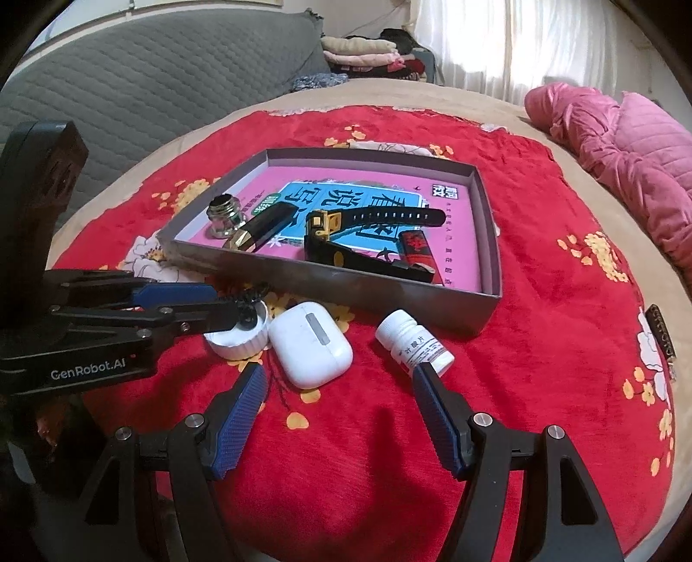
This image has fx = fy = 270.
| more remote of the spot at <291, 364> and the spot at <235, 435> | The spot at <291, 364> |
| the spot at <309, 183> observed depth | 12.4 inches |
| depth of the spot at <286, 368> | 6.1 inches |
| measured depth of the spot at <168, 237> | 9.1 inches |
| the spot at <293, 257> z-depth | 8.7 inches |
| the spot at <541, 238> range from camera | 8.8 inches |
